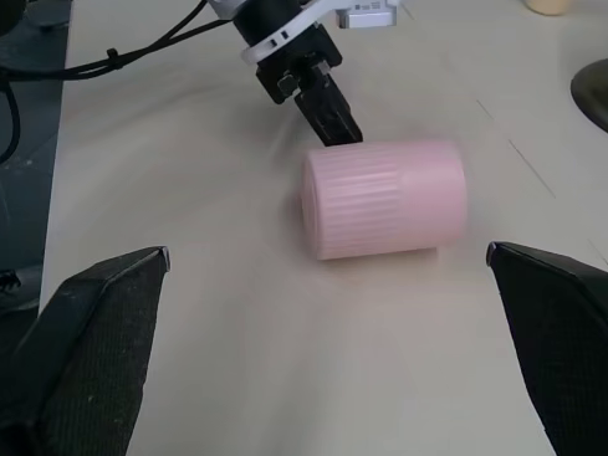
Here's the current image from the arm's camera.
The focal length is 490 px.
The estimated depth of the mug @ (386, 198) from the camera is 11.4 inches.
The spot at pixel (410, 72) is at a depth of 19.4 inches.
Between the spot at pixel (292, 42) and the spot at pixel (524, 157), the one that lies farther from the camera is the spot at pixel (524, 157).
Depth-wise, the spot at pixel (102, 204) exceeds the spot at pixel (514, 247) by 10.6 inches.
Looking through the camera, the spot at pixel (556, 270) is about 3.1 inches away.
